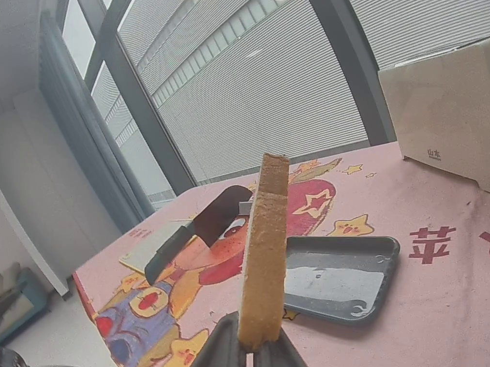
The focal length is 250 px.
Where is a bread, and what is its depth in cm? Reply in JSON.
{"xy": [266, 242], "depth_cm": 8.1}
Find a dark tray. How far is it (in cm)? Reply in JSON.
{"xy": [337, 279], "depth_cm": 23.9}
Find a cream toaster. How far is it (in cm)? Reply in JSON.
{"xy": [469, 109], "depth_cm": 20.9}
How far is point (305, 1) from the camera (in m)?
0.722
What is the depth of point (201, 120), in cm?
139.6
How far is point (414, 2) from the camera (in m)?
0.530
